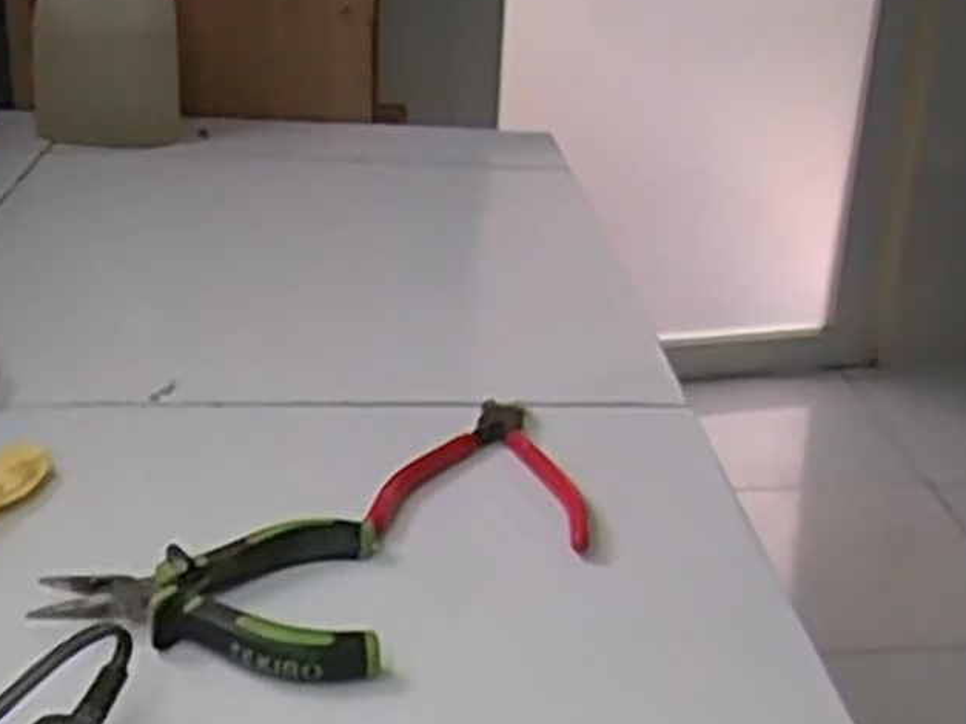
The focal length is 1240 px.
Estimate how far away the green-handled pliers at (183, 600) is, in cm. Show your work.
Edge pixels: (29, 614), (380, 669)
Actual size parallel to the image plane ~ 12.5 cm
Apparent size = sqrt((380 - 29)**2 + (669 - 614)**2) = 355 px
Depth = focal length * actual size / apparent size = 1240 * 12.5 / 355 = 43.7 cm
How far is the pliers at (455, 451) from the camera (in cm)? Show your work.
Edge pixels: (366, 512), (591, 530)
Actual size parallel to the image plane ~ 9.9 cm
Apparent size = sqrt((591 - 366)**2 + (530 - 512)**2) = 226 px
Depth = focal length * actual size / apparent size = 1240 * 9.9 / 226 = 54.3 cm
